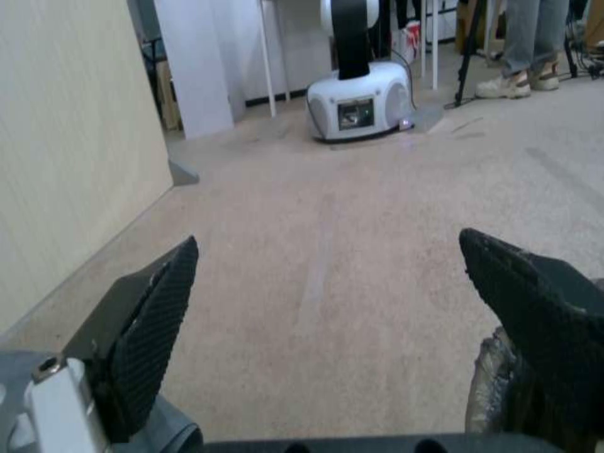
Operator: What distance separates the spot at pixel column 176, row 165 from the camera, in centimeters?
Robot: I'd estimate 128.4 centimeters.
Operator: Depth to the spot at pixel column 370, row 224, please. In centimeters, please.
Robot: 82.1 centimeters from the camera.
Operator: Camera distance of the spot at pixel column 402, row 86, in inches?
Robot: Estimated at 54.8 inches.
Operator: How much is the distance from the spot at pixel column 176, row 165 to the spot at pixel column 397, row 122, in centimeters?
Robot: About 97.6 centimeters.
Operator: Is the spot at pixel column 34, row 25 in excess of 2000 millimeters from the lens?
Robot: No.
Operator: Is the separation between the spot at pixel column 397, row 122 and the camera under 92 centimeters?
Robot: No.
